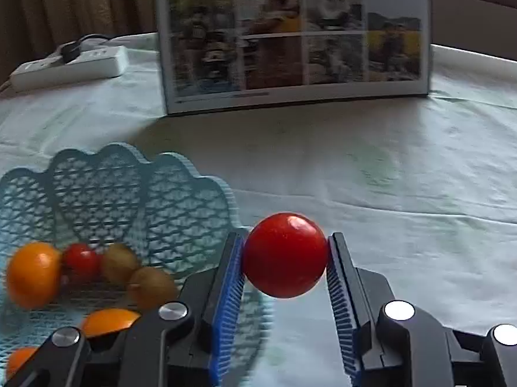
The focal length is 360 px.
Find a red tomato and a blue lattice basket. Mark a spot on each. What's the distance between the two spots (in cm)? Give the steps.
Red tomato: pixel (285, 257), depth ≈ 10.8 cm
Blue lattice basket: pixel (171, 213), depth ≈ 21.0 cm
Offset in the image plane ≈ 6.9 cm
Depth offset = 21.0 − 10.8 = 10.2 cm
Straight-line distance = √(offset in the image plane² + depth offset²) = √(6.9² + 10.2²) = 12.3 cm
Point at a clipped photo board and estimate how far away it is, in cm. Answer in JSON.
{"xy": [255, 37], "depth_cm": 34.0}
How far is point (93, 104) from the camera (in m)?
0.38
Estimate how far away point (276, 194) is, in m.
0.27
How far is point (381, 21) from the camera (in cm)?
35.2
